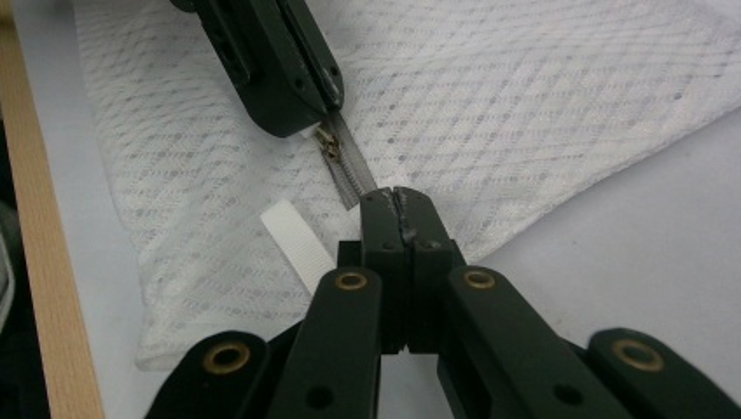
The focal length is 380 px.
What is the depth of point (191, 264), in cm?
11.9
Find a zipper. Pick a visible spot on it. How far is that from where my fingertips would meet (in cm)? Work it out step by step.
Where the fingertips would meet: at (399, 231), depth: about 11.2 cm
Zipper: at (343, 157), depth: about 13.0 cm
Ahead = object depth - fingertip depth = 13.0 - 11.2 = 1.8 cm
Right of the fingertips: about -1.8 cm
Down from the fingertips: about -2.4 cm
Total distance = sqrt(ahead^2 + right^2 + down^2) = sqrt(1.8^2 + (-1.8)^2 + (-2.4)^2) = 3.5 cm
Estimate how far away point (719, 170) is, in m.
0.11
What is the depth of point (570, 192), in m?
0.11
